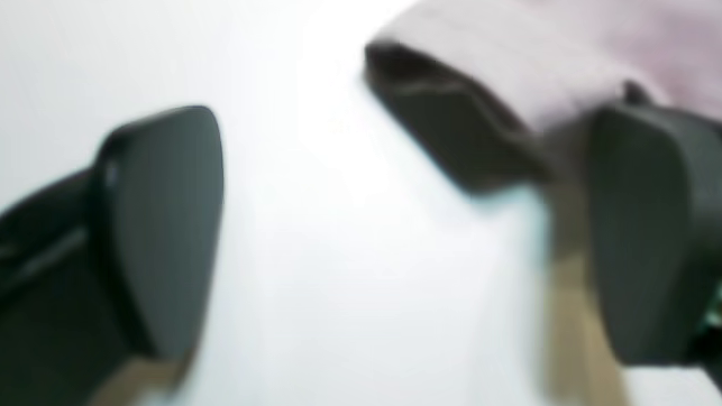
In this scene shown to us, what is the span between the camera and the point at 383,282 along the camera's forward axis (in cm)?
12.4

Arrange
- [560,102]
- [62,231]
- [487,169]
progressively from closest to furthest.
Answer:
[62,231]
[560,102]
[487,169]

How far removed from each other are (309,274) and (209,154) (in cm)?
3.4

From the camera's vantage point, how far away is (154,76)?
134 mm

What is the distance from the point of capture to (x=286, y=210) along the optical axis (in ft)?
0.418

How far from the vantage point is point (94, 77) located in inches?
5.29

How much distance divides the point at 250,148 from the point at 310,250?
0.99 inches

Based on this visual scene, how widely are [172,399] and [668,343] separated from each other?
0.289ft

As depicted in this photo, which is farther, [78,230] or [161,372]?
[161,372]

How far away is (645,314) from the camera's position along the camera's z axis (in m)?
0.079

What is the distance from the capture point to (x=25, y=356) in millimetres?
69

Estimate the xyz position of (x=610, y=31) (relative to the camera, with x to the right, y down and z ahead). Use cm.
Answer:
(5.2, -3.6, 12.3)

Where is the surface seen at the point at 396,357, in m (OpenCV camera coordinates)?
(0.007, 0.030, 0.121)

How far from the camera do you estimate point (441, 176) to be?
0.425 feet

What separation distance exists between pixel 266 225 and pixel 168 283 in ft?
0.130

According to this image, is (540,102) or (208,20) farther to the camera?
(208,20)

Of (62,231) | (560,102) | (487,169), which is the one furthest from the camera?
(487,169)

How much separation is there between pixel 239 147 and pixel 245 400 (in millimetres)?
51

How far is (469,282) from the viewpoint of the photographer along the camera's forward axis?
0.408 feet

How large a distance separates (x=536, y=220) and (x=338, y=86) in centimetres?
5.2

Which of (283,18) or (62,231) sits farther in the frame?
(283,18)

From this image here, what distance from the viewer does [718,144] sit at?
7.1 centimetres

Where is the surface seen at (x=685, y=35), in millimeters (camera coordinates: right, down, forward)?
(69, -36, 123)
